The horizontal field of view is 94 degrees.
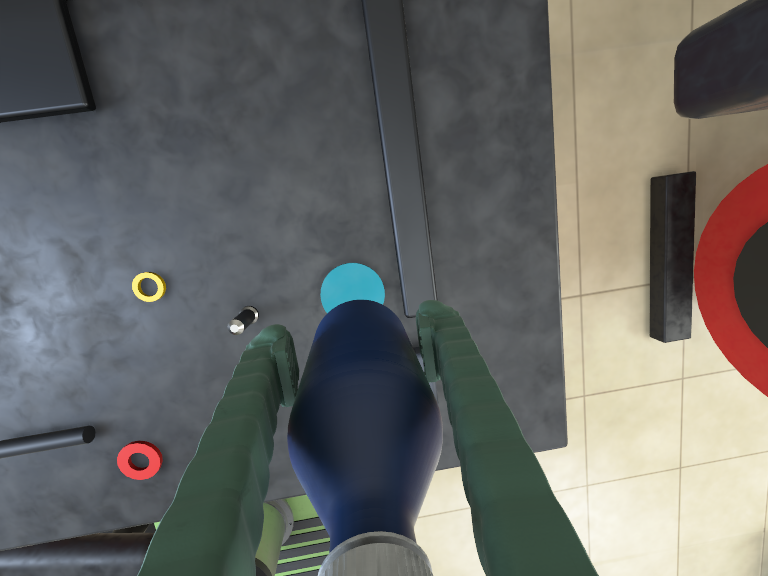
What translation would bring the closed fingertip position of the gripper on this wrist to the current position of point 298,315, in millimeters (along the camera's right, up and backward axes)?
(-104, -3, -281)

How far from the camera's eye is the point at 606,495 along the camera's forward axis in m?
1.67

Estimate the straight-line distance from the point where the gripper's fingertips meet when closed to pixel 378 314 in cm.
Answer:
3.2

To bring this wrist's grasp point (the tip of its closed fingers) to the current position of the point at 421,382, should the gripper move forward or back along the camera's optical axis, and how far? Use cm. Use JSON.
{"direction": "back", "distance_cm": 5.8}

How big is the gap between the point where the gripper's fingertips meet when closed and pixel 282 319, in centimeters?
30.8

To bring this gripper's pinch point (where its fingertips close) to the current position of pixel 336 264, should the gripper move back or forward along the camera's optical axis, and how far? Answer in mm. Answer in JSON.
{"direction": "forward", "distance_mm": 271}

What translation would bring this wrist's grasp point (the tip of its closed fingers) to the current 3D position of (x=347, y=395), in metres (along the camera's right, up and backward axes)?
(0.002, -0.009, 0.078)

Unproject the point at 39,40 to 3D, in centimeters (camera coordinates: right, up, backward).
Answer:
(-38.5, 27.6, -40.3)

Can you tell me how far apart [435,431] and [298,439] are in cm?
6.0

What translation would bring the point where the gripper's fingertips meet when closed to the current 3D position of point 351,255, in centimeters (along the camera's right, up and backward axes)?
(-2.8, 8.1, -27.1)

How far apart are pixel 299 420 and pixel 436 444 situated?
61 millimetres

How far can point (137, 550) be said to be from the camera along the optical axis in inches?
36.59

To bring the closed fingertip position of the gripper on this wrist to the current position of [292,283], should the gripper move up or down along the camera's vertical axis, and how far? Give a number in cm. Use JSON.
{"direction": "up", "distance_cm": 4.3}

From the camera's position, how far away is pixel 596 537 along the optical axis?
1.72 m

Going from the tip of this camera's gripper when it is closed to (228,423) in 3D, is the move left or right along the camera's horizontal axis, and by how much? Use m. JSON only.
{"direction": "left", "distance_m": 0.038}

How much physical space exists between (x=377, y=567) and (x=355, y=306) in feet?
0.61

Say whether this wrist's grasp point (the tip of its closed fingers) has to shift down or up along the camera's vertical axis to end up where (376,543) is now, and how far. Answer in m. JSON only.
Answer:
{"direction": "down", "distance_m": 0.034}

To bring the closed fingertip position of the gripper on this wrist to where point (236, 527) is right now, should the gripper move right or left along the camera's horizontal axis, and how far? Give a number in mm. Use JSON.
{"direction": "left", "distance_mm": 19}

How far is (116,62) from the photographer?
0.43 meters

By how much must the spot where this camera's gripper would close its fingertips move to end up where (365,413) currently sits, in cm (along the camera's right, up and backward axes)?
(1.0, -1.4, 8.6)
